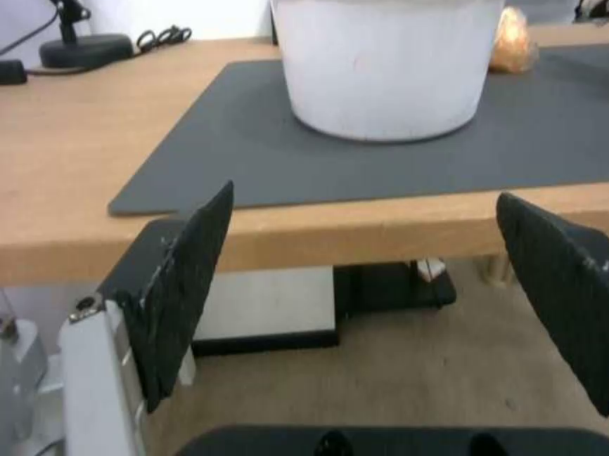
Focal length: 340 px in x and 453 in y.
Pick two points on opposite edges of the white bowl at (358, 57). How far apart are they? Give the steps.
Actual span ≈ 18.7 cm
Opposite edges: (282, 57), (489, 57)
Span in the image = 489 - 282 = 207 px
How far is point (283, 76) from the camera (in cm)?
50.8
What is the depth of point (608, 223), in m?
0.245
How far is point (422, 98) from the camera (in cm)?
29.4
